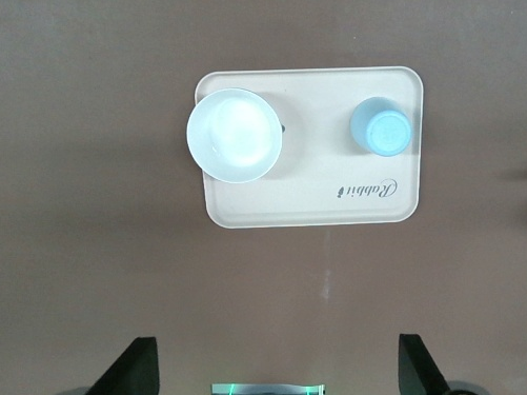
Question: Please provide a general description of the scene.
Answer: A white tray holding a pale bowl and a light blue cup rests on a brownish surface, viewed from above. The bowl sits at the left end of the tray, and the cup is toward the right. Dark gripper parts are visible along the bottom edge of the photo.

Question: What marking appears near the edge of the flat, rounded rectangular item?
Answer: It bears the word "Rebbidi", or something similar, in dark, decorative lettering that appears upside down.

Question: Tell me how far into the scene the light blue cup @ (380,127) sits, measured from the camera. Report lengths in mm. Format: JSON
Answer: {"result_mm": 477}

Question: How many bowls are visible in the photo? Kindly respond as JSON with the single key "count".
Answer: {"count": 1}

